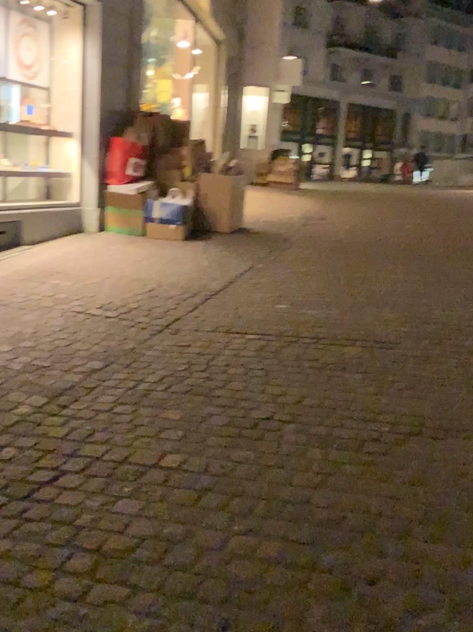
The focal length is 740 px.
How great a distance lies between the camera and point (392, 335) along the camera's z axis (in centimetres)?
426

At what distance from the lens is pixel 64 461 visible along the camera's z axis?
285 centimetres

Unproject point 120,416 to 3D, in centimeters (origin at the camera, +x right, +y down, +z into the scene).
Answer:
(-50, 43, 325)

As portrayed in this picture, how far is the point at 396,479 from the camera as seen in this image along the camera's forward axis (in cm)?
262

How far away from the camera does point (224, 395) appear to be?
345 centimetres

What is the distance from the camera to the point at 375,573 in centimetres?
211

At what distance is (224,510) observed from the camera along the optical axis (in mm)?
2466

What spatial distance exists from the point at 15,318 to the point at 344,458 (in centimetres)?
253

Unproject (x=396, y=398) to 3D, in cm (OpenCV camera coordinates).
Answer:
(72, 37, 335)

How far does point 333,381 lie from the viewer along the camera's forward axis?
3.59 m

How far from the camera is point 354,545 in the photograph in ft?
7.37

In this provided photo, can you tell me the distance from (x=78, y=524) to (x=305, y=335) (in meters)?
2.15

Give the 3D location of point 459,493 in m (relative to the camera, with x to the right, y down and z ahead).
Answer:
(0.75, 0.60, 2.51)

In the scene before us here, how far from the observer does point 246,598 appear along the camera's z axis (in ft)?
6.64
